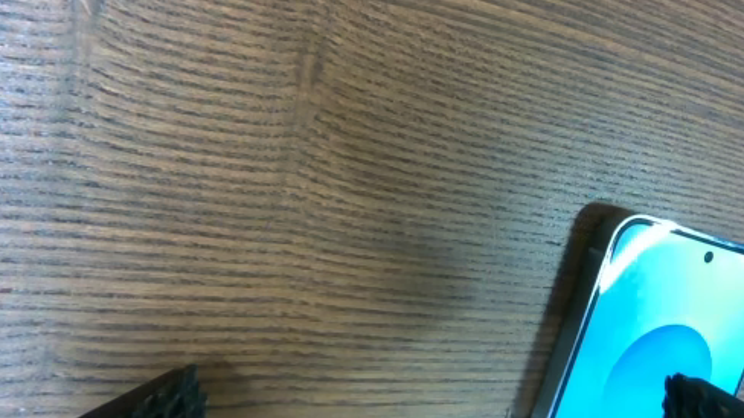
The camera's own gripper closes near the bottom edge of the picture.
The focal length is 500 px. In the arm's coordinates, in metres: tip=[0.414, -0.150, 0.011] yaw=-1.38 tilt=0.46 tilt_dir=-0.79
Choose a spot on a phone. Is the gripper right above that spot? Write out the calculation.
Phone: at (674, 298)
Where the gripper would land: (402, 350)
Offset right in the picture ≈ 0.076 m
Offset up in the picture ≈ 0.006 m
Picture right, in the arm's axes = (cos(yaw), sin(yaw)) = (cos(-1.38), sin(-1.38)) = (0.190, -0.982)
Picture up, in the arm's axes = (-sin(yaw), cos(yaw)) = (0.982, 0.190)
Move = offset right × picture right + offset up × picture up = 0.076 × (0.190, -0.982) + 0.006 × (0.982, 0.190) = (0.020, -0.073) m
Goal = tip + move = (0.414, -0.150) + (0.020, -0.073) = (0.434, -0.223) m
Length of the move = √(0.020² + (-0.073)²) = 0.076 m
Lined up (within 0.02 m)? 0.076 ≥ 0.02, so no
